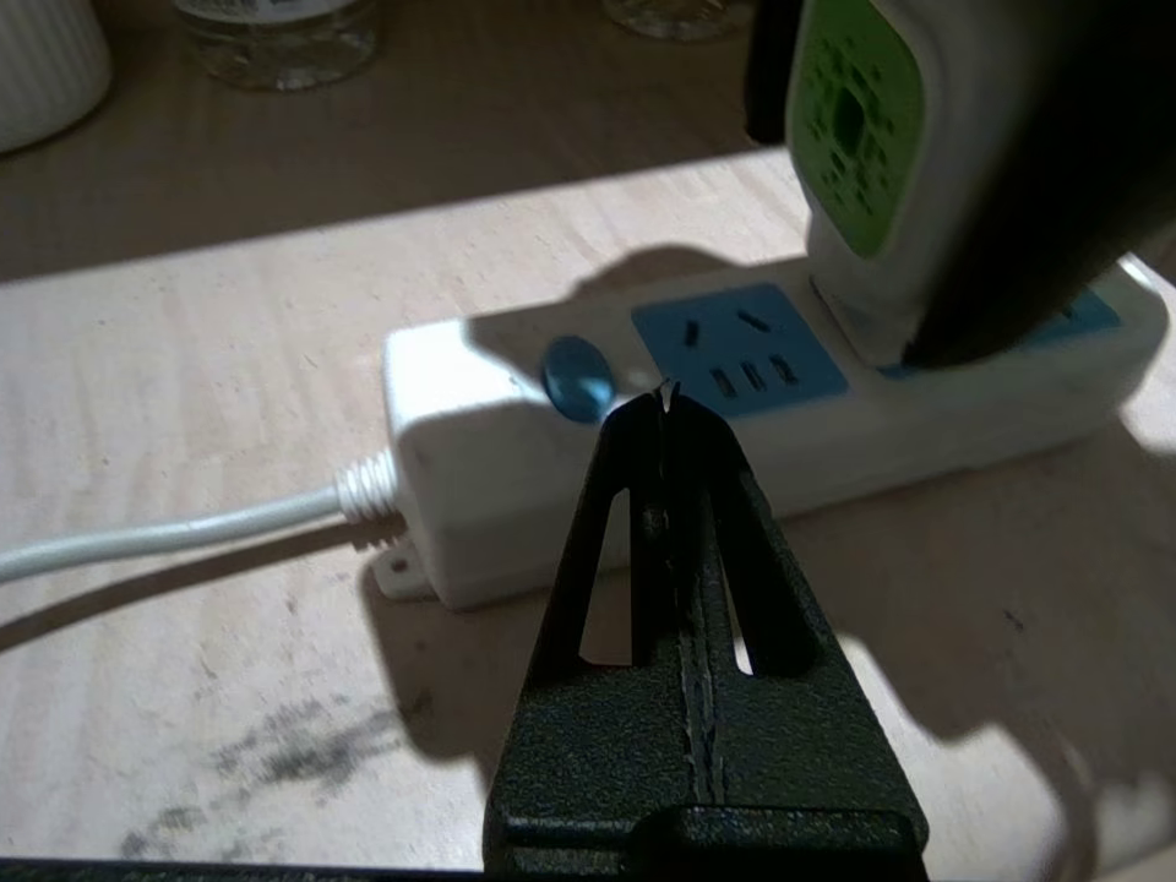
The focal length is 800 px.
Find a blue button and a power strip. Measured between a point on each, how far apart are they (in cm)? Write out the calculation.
Blue button: pixel (577, 377), depth ≈ 13.6 cm
Power strip: pixel (507, 381), depth ≈ 13.8 cm
Offset in the image plane ≈ 1.2 cm
Depth offset = 13.8 - 13.6 = 0.2 cm
Straight-line distance = √(offset in the image plane² + depth offset²) = √(1.2² + 0.2²) = 1.2 cm
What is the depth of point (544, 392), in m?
0.137
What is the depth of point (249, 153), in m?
0.235
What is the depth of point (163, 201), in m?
0.218
